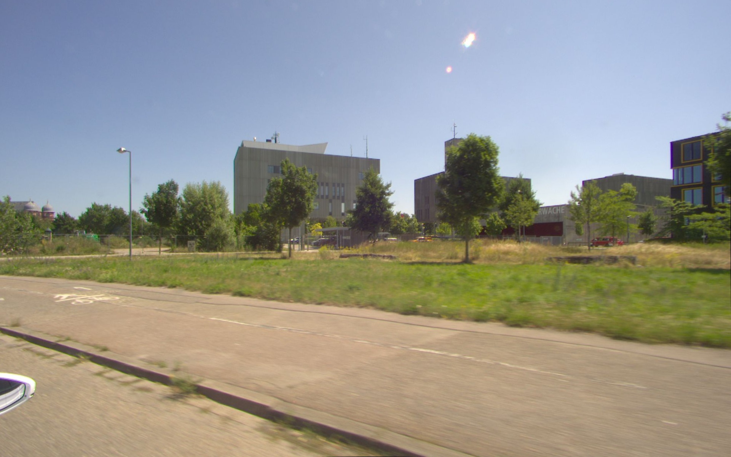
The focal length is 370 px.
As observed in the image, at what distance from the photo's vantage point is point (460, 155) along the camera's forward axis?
20988 millimetres

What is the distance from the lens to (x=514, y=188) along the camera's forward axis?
1977 inches

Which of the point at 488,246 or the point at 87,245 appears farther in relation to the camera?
the point at 87,245

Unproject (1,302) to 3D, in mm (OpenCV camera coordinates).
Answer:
(-8182, 1440, 8400)

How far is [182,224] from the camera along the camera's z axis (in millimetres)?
46850

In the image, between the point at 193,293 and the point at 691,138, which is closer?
the point at 193,293

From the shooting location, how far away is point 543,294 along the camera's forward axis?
8.44m

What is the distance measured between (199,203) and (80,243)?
1272 cm

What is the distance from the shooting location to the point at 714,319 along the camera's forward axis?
219 inches

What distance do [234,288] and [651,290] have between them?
33.5 ft

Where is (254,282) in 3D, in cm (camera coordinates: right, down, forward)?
(-320, 129, 1078)

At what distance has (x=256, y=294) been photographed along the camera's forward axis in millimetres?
8828

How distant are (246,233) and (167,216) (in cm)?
2447

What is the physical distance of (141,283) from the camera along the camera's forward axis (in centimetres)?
1110

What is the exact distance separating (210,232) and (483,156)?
36.3 m

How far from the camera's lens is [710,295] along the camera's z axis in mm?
8107

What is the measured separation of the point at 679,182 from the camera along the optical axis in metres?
58.0

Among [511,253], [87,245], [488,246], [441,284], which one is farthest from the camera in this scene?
[87,245]

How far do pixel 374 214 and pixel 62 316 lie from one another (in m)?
35.3

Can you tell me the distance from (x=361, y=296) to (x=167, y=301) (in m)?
4.34

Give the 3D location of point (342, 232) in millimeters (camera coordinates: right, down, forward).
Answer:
(-3610, -454, 57750)

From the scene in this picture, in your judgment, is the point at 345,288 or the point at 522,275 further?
the point at 522,275

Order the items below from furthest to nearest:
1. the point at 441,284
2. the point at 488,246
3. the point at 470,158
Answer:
the point at 488,246 > the point at 470,158 > the point at 441,284
